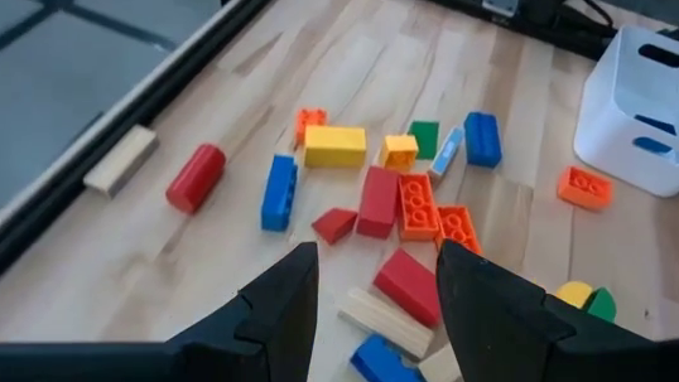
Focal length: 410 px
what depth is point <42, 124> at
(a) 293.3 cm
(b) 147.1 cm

(b) 147.1 cm

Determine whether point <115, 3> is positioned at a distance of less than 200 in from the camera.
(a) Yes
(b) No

(a) Yes

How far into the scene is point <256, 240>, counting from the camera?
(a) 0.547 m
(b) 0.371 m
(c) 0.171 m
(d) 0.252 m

(b) 0.371 m

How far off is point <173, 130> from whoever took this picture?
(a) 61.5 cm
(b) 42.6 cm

(b) 42.6 cm

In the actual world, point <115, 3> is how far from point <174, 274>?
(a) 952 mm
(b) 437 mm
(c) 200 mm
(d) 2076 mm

(d) 2076 mm

